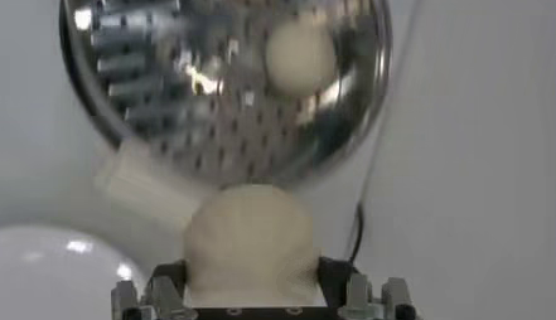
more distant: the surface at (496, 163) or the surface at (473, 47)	surface at (473, 47)
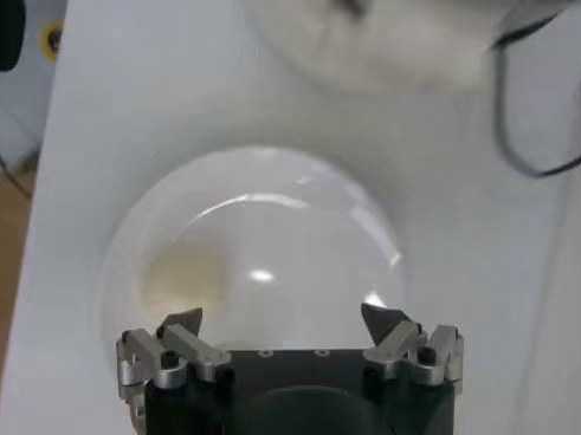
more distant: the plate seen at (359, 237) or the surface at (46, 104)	surface at (46, 104)
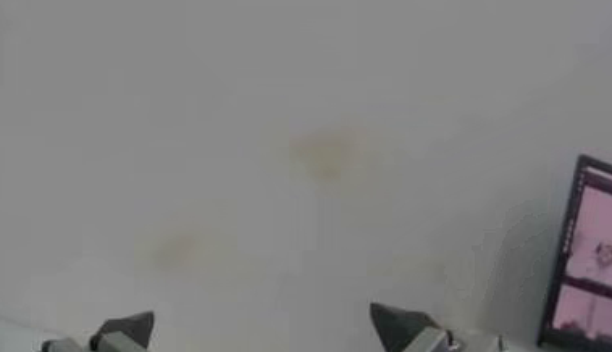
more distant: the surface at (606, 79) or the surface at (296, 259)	surface at (606, 79)
